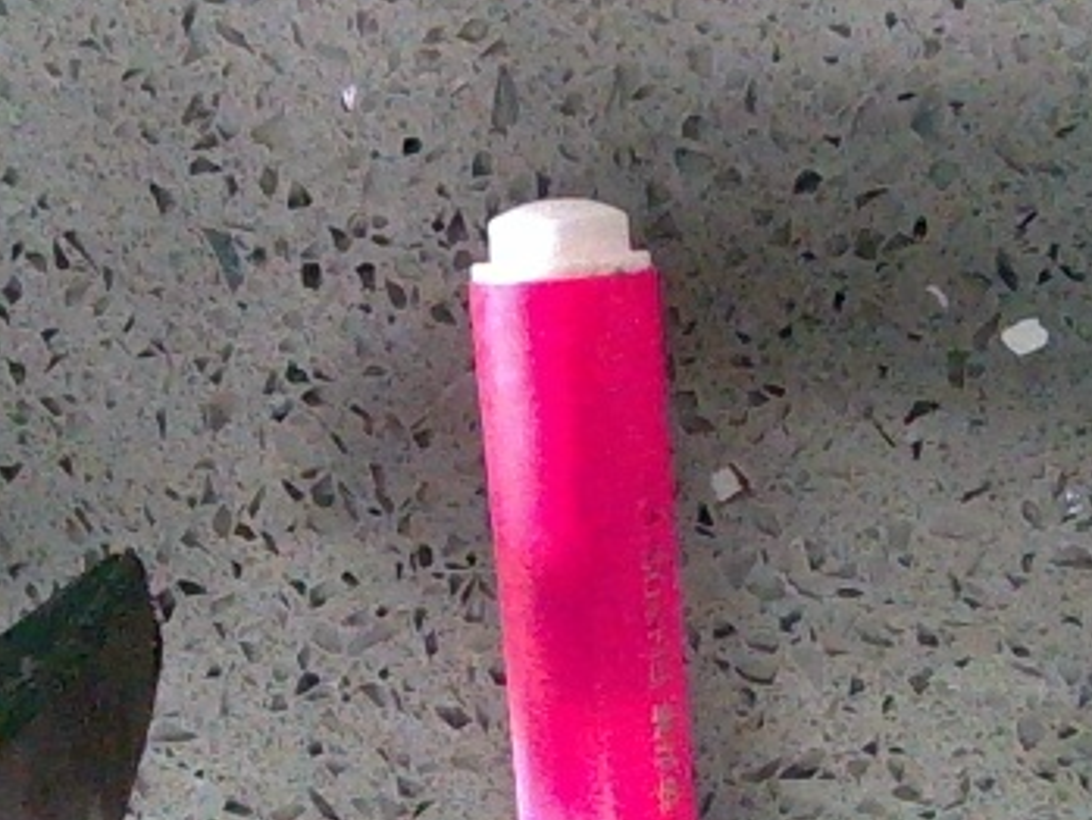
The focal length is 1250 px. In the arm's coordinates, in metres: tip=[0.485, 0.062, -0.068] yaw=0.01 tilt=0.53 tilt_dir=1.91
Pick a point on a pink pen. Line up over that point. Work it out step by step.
Pink pen: at (564, 302)
Going straight down, the gripper lands at: (647, 591)
Offset right in the image ≈ -0.007 m
Offset up in the image ≈ 0.024 m
Image right, in the arm's axes = (cos(yaw), sin(yaw)) = (cos(0.01), sin(0.01)) = (1.000, 0.010)
Image up, in the arm's axes = (-sin(yaw), cos(yaw)) = (-0.010, 1.000)
Move = offset right × image right + offset up × image up = -0.007 × (1.000, 0.010) + 0.024 × (-0.010, 1.000) = (-0.007, 0.024) m
Goal = tip + move = (0.485, 0.062) + (-0.007, 0.024) = (0.478, 0.086) m
Distance to move = √((-0.007)² + 0.024²) = 0.025 m
Lined up before the move (within 0.02 m)? 0.025 ≥ 0.02, so no
